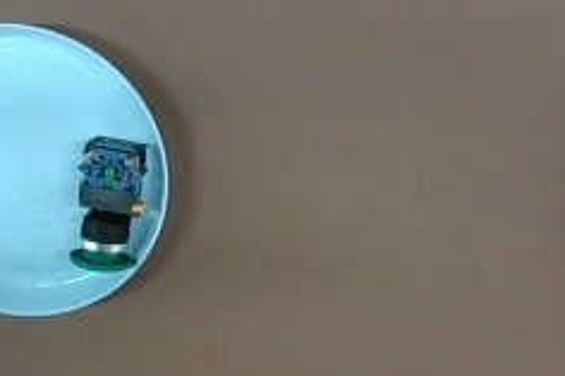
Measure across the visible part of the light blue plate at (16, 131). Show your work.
Actual size ≈ 18.2 cm
Edge pixels: (16, 25), (16, 314)
Apparent size = 314 − 25 = 289 px
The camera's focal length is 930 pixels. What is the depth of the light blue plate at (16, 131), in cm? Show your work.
Distance = focal length × actual size ÷ apparent size = 930 × 18.2 ÷ 289 = 58.6 cm
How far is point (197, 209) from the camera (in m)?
0.59
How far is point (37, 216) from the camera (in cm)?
58.6
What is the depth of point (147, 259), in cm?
59.7
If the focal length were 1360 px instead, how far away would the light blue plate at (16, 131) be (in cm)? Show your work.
Distance = focal length × actual size ÷ apparent size = 1360 × 18.2 ÷ 289 = 85.6 cm
